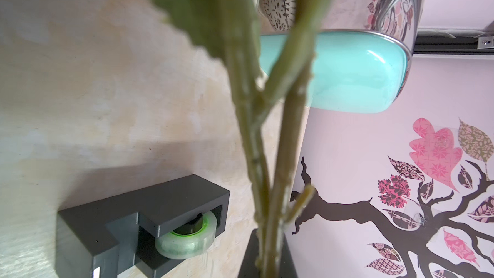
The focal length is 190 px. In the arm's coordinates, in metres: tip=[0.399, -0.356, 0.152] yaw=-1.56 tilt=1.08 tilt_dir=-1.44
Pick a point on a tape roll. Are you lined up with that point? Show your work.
Tape roll: pixel (175, 245)
Going straight down, the gripper lands at: (121, 171)
Error right in the picture ≈ -0.003 m
Error up in the picture ≈ -0.040 m
Picture right, in the arm's axes = (cos(yaw), sin(yaw)) = (cos(-1.56), sin(-1.56)) = (0.011, -1.000)
Picture up, in the arm's axes = (-sin(yaw), cos(yaw)) = (1.000, 0.011)
Move = error right · picture right + error up · picture up = -0.003 · (0.011, -1.000) + (-0.040) · (1.000, 0.011) = (-0.040, 0.003) m
Goal = tip + move = (0.399, -0.356) + (-0.040, 0.003) = (0.359, -0.353) m
Length of the move = √((-0.040)² + 0.003²) = 0.040 m
Lined up (within 0.02 m)? 0.040 ≥ 0.02, so no
